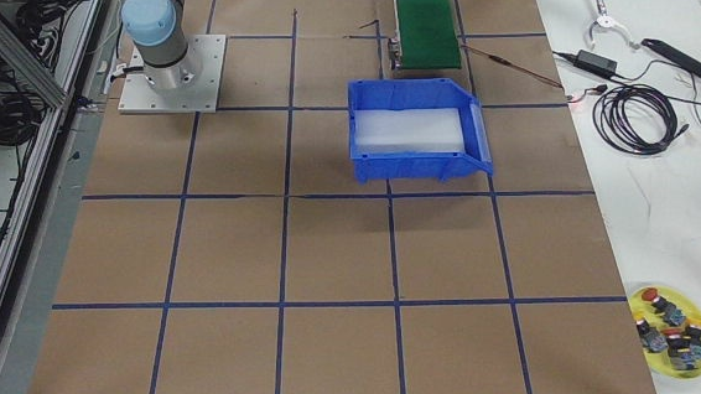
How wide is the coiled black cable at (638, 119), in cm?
21.0
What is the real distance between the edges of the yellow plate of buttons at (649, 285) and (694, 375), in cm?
17.8
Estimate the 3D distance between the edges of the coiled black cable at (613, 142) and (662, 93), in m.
0.22
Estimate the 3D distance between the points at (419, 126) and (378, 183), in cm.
17.4
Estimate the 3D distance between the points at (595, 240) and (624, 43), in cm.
69.0
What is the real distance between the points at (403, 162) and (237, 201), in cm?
39.1
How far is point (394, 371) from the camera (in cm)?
88.3
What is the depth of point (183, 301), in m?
0.95
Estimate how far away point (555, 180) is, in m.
1.07
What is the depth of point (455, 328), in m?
0.92
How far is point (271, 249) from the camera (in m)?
1.00
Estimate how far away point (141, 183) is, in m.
1.08
